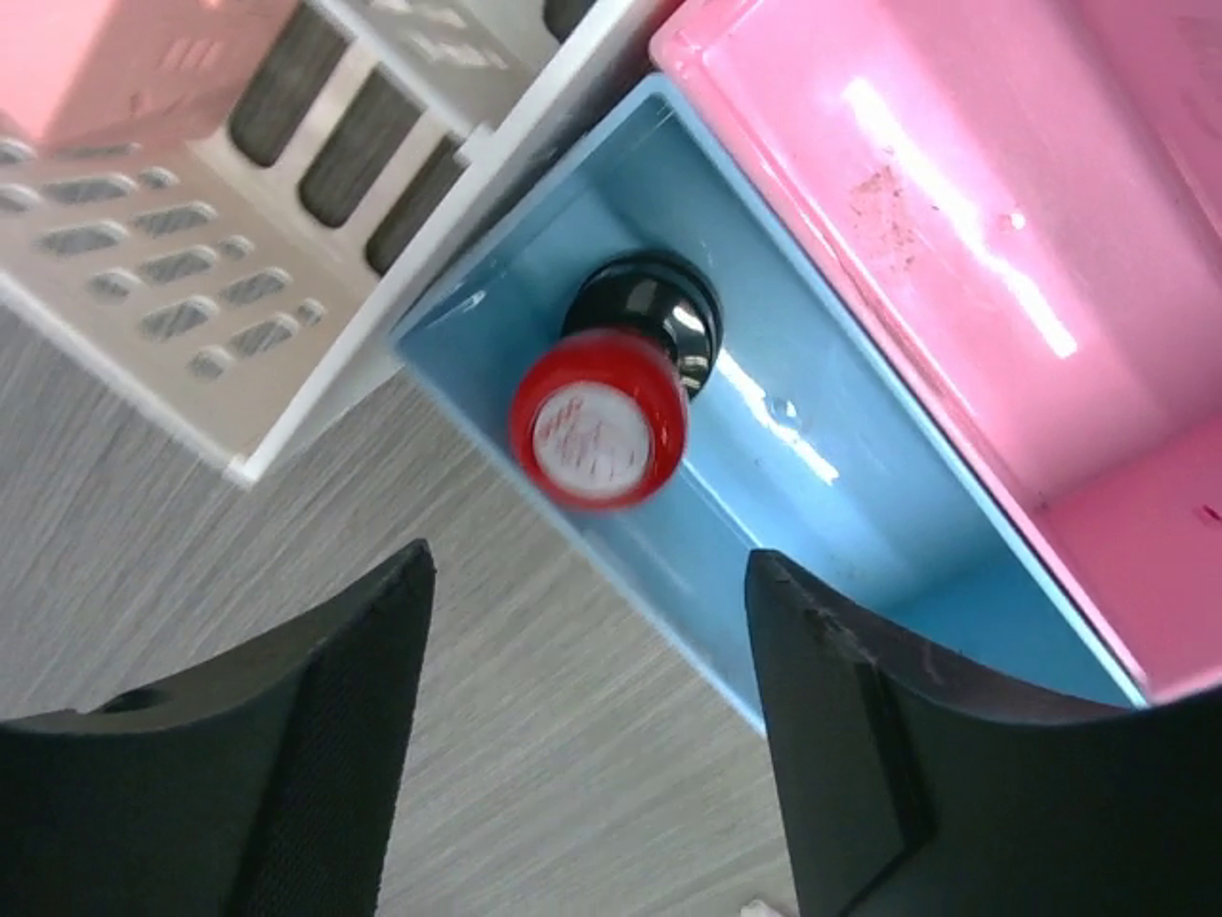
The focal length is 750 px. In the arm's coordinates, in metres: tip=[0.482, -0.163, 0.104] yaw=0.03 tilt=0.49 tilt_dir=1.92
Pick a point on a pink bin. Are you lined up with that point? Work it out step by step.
Pink bin: at (995, 170)
Where the gripper would land: (607, 520)
Gap right in the image: about 0.084 m
Gap up in the image: about 0.069 m
Image right, in the arm's axes = (cos(yaw), sin(yaw)) = (cos(0.03), sin(0.03)) = (1.000, 0.030)
Image up, in the arm's axes = (-sin(yaw), cos(yaw)) = (-0.030, 1.000)
Move = gap right * image right + gap up * image up = 0.084 * (1.000, 0.030) + 0.069 * (-0.030, 1.000) = (0.082, 0.072) m
New position = tip + move = (0.482, -0.163) + (0.082, 0.072) = (0.564, -0.091) m
Distance to move = sqrt(0.082^2 + 0.072^2) = 0.109 m
Lined up (within 0.02 m)? 0.109 >= 0.02, so no
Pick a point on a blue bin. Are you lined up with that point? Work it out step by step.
Blue bin: at (816, 463)
Where the gripper would land: (607, 520)
Gap right in the image: about 0.051 m
Gap up in the image: about -0.012 m (measured in the arm's xy plane; from this camera angle, the point appears above the landing spot)
Image right, in the arm's axes = (cos(yaw), sin(yaw)) = (cos(0.03), sin(0.03)) = (1.000, 0.030)
Image up, in the arm's axes = (-sin(yaw), cos(yaw)) = (-0.030, 1.000)
Move = gap right * image right + gap up * image up = 0.051 * (1.000, 0.030) + (-0.012) * (-0.030, 1.000) = (0.051, -0.010) m
New position = tip + move = (0.482, -0.163) + (0.051, -0.010) = (0.533, -0.173) m
Distance to move = sqrt(0.051^2 + (-0.010)^2) = 0.052 m
Lined up (within 0.02 m)? 0.052 >= 0.02, so no
